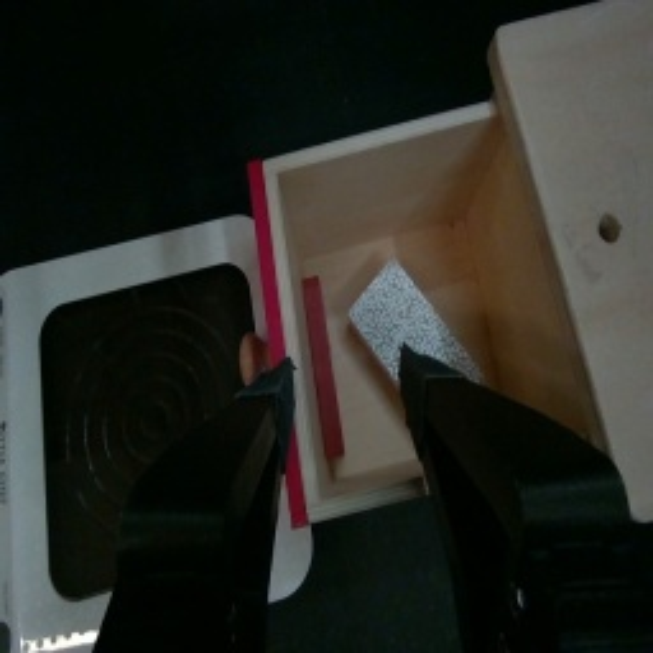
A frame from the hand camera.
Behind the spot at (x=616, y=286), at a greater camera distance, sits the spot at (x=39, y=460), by 6 cm.
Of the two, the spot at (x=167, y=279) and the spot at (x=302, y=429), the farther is the spot at (x=167, y=279).
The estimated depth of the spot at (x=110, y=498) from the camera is 20 cm.
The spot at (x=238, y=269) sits 22 cm from the camera.
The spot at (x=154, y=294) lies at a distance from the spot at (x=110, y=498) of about 8 cm.
